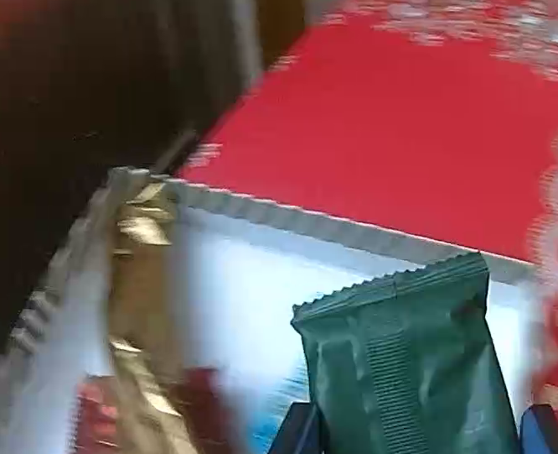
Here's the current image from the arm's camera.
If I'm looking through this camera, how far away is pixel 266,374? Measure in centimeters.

22.7 centimeters

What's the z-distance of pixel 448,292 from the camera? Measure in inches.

4.7 inches

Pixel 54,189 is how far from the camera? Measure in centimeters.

49.2 centimeters

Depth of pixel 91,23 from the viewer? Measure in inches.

18.1 inches

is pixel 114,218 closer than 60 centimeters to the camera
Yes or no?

yes

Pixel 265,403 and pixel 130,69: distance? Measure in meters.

0.434 meters

